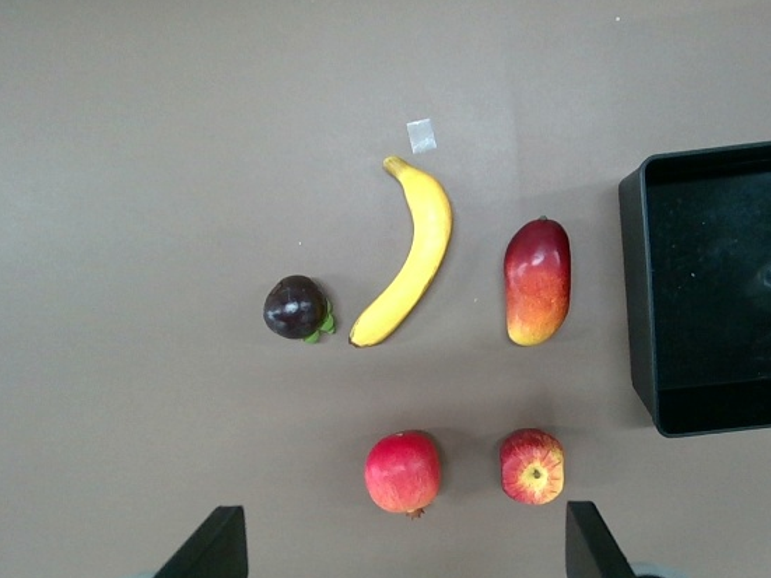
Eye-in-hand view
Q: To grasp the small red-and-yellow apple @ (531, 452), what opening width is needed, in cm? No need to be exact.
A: Close to 6 centimeters.
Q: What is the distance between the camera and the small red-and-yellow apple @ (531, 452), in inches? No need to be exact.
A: Looks like 21 inches.
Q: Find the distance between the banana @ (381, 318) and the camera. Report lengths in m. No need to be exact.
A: It's about 0.53 meters away.
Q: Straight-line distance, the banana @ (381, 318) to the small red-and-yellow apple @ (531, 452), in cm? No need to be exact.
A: Around 19 centimeters, point to point.
